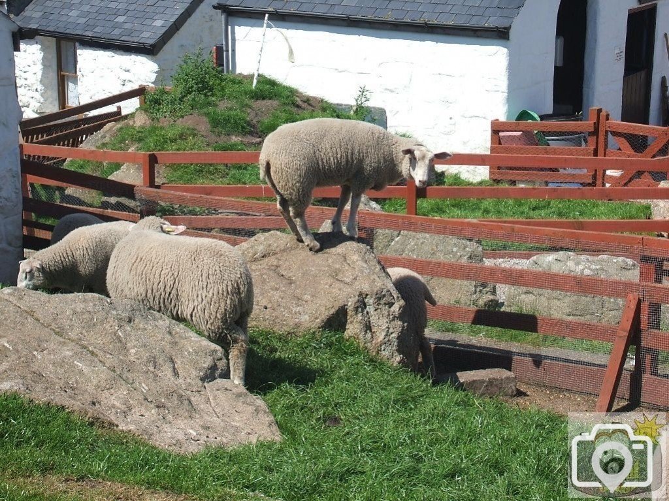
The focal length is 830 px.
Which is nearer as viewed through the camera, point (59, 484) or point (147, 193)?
point (59, 484)

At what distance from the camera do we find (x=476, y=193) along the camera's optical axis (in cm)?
1011

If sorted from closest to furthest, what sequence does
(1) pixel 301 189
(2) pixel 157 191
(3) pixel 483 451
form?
(3) pixel 483 451 → (1) pixel 301 189 → (2) pixel 157 191

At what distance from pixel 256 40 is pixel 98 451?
14.3 meters

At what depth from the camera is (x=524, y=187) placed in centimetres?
1051

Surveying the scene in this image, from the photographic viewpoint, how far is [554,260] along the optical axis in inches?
346

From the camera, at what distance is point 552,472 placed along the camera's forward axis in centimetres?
502

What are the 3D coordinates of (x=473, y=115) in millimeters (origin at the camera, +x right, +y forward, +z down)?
(2637, 15820, -2557)

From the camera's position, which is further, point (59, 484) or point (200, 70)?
point (200, 70)

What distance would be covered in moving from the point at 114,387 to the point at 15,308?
0.97m

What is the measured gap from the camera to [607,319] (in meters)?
8.39

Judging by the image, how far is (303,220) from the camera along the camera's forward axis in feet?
24.1

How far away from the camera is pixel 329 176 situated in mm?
7312

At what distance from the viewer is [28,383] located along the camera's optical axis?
4953mm

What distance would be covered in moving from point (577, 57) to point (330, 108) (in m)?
7.30

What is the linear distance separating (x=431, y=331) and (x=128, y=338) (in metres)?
3.53

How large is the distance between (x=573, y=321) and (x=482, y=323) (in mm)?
871

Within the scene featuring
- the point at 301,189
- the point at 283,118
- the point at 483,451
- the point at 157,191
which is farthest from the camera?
the point at 283,118

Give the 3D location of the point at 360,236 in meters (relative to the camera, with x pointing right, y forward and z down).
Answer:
(0.25, 8.16, -0.14)

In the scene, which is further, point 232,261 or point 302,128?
point 302,128

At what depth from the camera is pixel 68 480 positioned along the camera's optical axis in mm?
4348

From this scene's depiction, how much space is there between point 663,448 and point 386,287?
286 centimetres

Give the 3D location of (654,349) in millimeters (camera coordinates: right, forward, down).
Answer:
(2623, 6816, 807)
